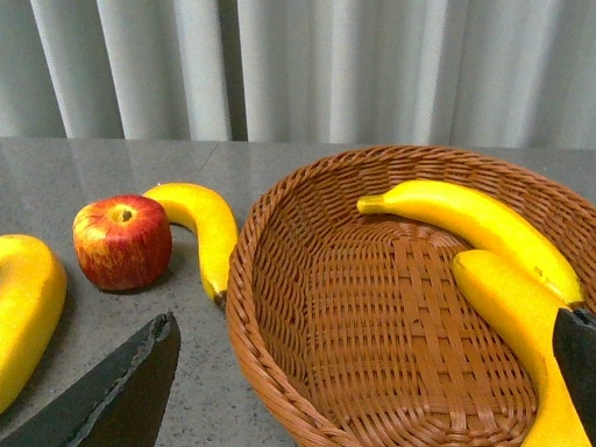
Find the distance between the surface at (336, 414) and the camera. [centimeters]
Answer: 25.1
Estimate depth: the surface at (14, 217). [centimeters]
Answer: 47.0
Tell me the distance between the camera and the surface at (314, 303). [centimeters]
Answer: 32.9
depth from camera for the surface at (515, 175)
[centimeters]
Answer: 38.3
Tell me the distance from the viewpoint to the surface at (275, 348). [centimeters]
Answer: 25.9
